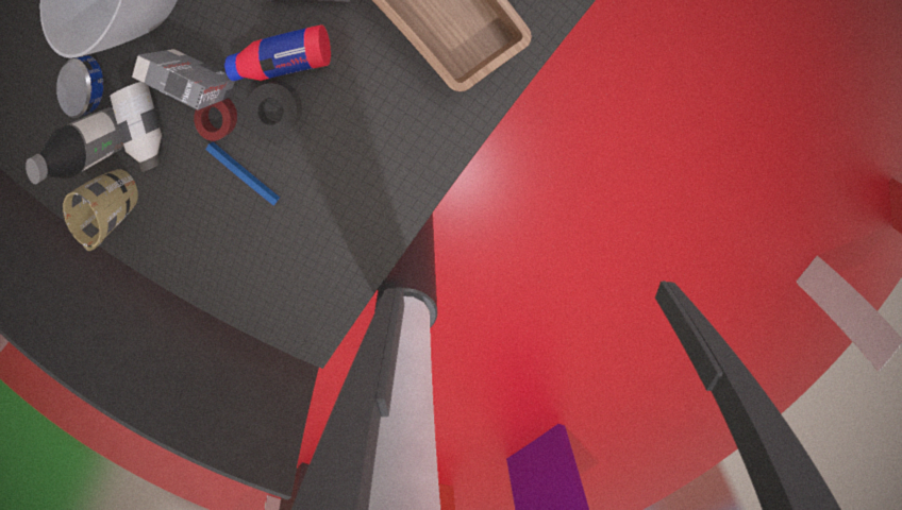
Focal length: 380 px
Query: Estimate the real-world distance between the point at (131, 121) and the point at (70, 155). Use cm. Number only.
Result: 8.7
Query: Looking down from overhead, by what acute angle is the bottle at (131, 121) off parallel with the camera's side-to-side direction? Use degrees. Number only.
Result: 84
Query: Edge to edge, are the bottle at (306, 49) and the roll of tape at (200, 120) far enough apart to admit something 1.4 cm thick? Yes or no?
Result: yes
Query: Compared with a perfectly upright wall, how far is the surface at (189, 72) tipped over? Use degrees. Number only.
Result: 1
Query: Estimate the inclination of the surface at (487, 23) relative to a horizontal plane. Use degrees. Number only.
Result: 0
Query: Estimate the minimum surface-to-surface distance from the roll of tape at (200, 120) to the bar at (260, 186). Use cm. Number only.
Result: 0.9
